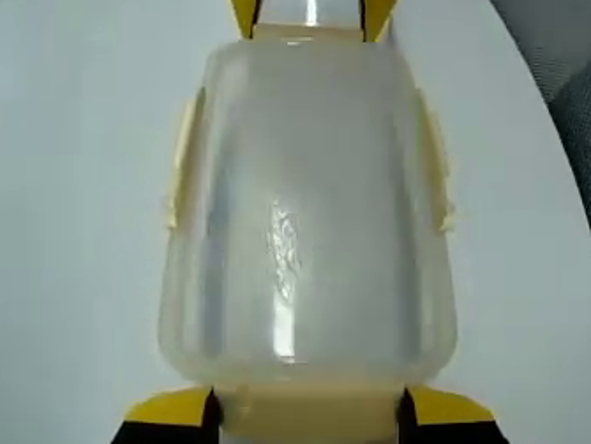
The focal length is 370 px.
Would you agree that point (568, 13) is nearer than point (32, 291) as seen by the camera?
No

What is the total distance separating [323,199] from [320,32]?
98mm

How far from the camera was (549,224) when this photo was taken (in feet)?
0.65

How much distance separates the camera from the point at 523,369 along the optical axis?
16.5 cm

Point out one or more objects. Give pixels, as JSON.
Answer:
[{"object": "clear plastic food container", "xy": [302, 229]}]

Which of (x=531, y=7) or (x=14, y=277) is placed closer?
(x=14, y=277)

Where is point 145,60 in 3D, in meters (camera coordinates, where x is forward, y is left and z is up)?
(0.270, 0.126, 0.131)

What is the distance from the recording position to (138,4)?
311 millimetres

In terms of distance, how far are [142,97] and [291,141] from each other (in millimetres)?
149

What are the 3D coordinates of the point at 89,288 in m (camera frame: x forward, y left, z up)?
(0.195, 0.123, -0.039)

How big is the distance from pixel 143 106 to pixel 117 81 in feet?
0.15

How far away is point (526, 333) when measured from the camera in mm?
172

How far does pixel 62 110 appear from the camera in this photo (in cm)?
25.5

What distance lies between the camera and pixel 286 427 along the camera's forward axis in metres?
0.11

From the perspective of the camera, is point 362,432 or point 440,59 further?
point 440,59

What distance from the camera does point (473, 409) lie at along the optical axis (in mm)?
86

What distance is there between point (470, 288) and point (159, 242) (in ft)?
0.58

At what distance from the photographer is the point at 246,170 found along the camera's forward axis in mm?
167
